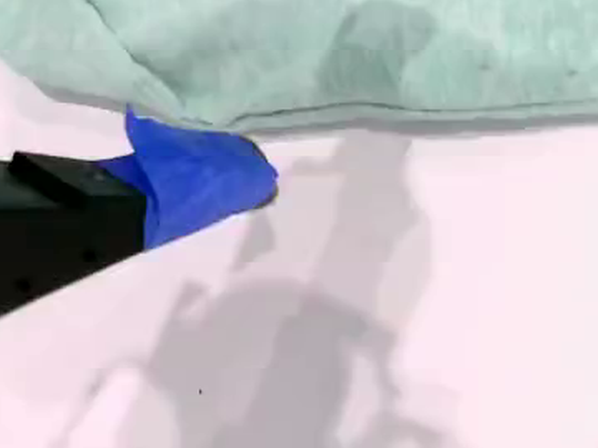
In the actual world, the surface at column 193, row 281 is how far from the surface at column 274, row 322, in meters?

About 0.023 m.

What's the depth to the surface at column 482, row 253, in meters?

About 0.112 m.

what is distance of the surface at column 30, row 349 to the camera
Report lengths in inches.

About 6.5 in.

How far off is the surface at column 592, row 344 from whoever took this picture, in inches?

About 4.0 in.

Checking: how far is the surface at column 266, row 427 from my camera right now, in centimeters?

About 12.6 cm.

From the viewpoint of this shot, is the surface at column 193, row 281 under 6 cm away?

No.

